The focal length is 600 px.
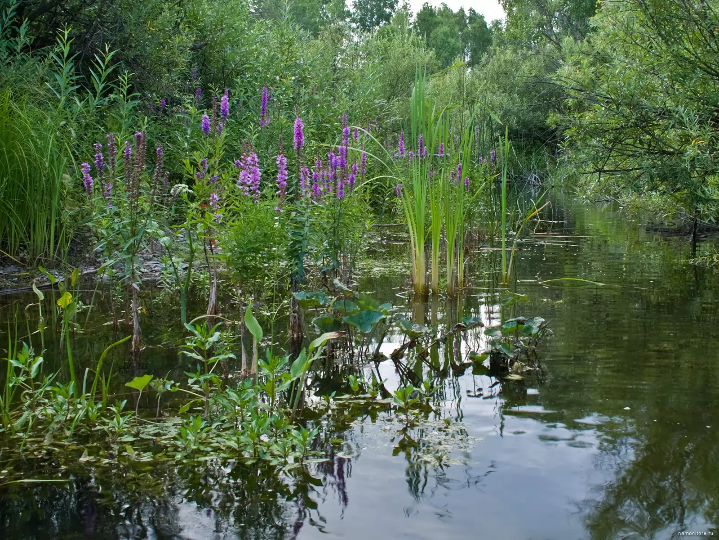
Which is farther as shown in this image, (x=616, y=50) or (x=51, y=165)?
(x=616, y=50)

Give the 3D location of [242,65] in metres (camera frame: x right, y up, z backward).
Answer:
(-1.80, 3.16, -9.29)

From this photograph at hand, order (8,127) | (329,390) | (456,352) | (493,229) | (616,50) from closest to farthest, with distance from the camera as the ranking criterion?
(329,390) < (456,352) < (8,127) < (616,50) < (493,229)

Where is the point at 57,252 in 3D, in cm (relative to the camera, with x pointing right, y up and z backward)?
(-273, 16, -543)

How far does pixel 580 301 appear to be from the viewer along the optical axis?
459 cm

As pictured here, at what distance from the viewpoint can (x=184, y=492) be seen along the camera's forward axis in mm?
1965

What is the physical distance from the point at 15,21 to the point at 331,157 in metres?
4.94

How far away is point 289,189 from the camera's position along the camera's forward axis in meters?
3.72

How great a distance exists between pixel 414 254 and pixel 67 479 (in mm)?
3248

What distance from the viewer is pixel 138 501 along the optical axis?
1.91 metres

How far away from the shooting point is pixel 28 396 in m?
2.68

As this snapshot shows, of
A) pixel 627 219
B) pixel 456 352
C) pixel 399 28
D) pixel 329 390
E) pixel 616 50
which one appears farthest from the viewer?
pixel 399 28

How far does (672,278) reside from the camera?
17.9 ft

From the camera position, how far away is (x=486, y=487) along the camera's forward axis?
2018 millimetres

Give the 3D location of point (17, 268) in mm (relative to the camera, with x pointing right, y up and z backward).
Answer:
(-2935, 10, -5160)

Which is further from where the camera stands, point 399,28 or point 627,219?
point 399,28

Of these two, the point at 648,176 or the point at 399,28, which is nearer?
the point at 648,176

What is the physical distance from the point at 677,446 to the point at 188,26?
8453 mm

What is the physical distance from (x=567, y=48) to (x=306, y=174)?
11753 millimetres

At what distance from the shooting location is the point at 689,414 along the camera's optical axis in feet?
8.22

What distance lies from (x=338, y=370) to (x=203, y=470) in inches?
48.5

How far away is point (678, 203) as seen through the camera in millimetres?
6496

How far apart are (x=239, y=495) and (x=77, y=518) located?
18.8 inches
